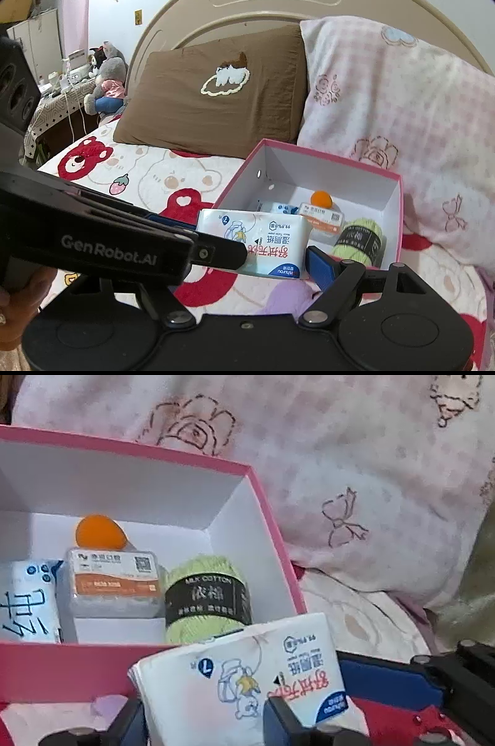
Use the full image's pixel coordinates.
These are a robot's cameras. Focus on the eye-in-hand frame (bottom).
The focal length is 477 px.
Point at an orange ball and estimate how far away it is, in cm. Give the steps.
Pixel: (100, 532)
Endpoints: (75, 531), (125, 533)
Span in pixels = √((125 - 75)² + (533 - 531)²) = 50 px
True span ≈ 4.8 cm
Distance = focal length × true span / span in pixels = 477 × 4.8 / 50 = 45.8 cm
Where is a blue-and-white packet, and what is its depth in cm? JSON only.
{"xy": [18, 609], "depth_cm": 37.5}
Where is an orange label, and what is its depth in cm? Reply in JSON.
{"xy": [114, 589], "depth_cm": 41.9}
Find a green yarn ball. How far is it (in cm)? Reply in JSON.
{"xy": [208, 604], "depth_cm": 40.3}
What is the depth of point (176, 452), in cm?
43.8
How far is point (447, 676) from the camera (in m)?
0.168
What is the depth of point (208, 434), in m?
0.491
